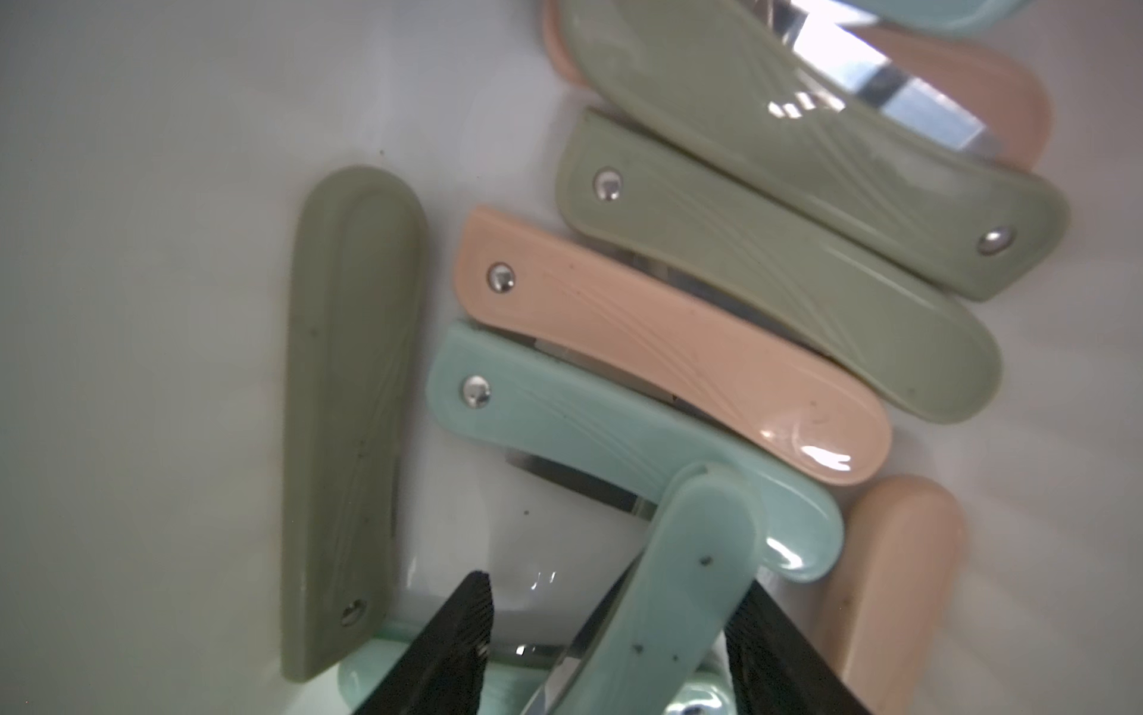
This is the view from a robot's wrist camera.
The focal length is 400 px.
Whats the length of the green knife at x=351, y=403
98 mm
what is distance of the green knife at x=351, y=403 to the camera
79 mm
